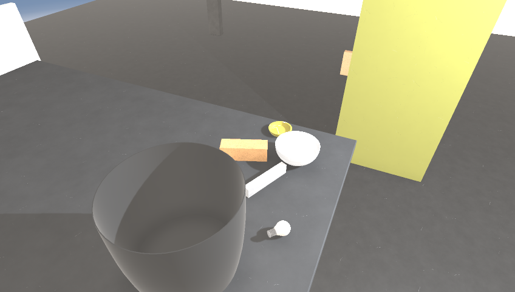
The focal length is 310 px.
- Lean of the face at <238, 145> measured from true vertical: 88°
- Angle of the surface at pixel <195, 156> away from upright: 1°
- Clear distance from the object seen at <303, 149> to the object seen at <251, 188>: 6 mm
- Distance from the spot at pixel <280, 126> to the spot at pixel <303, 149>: 116 mm
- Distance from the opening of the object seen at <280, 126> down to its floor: 10 mm
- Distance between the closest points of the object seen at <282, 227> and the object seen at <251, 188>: 97 mm
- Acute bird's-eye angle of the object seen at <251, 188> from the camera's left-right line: 43°
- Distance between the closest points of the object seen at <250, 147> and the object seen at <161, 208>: 168 mm
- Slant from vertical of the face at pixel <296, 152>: 89°
